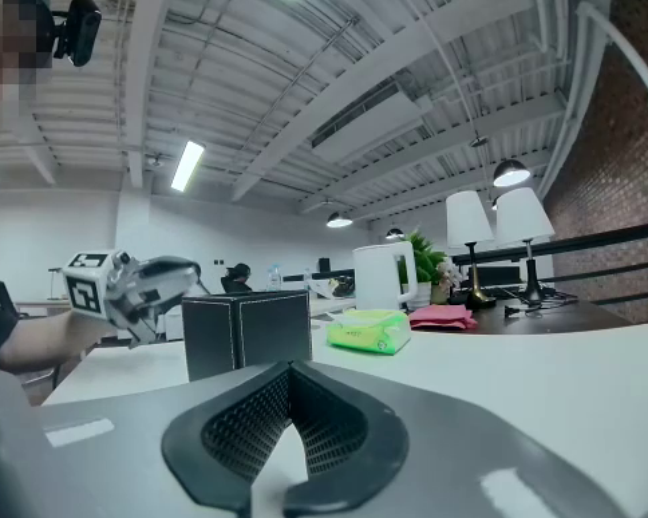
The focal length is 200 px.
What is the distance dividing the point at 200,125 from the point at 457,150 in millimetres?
4459

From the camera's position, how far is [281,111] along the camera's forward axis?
235.0 cm

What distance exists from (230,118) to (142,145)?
1.388 meters

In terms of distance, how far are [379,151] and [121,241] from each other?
5.003 m

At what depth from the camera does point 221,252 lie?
3812 mm

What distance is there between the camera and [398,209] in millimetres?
5371

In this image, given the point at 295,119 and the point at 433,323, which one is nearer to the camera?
the point at 433,323

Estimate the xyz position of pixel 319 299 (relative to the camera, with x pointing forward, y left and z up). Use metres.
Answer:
(1.416, 0.030, -0.284)

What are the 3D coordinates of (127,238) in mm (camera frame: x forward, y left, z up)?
(2601, 3471, 392)

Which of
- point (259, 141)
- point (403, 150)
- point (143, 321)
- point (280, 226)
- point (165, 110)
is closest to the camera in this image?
point (143, 321)

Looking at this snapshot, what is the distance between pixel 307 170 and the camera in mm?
3940

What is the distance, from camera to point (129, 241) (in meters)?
2.616

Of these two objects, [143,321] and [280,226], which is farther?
[280,226]

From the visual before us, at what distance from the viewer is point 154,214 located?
301.1 cm

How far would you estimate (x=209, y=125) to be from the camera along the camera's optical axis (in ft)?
7.453

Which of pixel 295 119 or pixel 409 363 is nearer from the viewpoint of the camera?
pixel 409 363

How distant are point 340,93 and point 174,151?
2.744 m

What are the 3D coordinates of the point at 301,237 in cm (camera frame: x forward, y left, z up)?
(503.1, 54.5, 54.1)

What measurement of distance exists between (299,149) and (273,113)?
0.911m

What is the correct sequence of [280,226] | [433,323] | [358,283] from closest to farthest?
1. [433,323]
2. [358,283]
3. [280,226]

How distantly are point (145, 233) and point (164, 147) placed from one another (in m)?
1.590

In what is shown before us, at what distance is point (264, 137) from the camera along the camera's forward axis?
2.803 meters

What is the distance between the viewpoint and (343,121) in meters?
2.416
